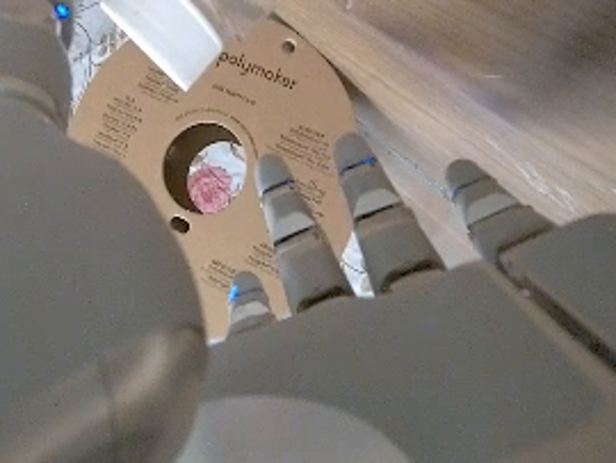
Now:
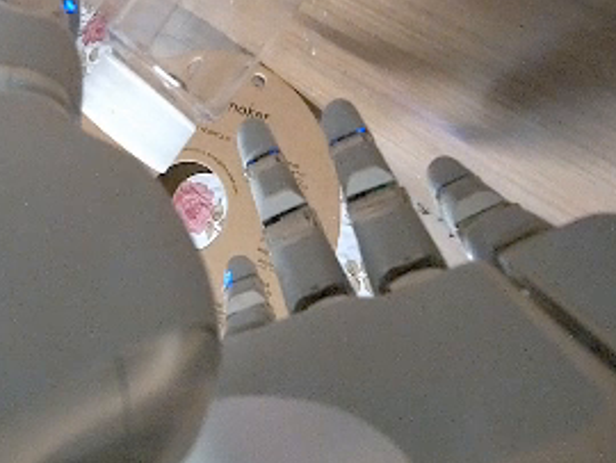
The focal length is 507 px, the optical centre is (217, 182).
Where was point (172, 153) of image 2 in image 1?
[195, 69]
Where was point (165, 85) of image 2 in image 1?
out of view
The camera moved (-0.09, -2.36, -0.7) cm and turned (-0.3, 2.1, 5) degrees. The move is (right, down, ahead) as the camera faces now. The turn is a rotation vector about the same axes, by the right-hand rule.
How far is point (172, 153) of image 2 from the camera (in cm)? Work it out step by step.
Same point in image 1: (195, 69)
Lens distortion: small, but non-square pixels can throw off triangulation
Depth by eye ≈ 16.4 cm
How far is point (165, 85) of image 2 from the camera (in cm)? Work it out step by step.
Same point in image 1: out of view, so can't triangulate
Depth by eye ≈ 15.0 cm
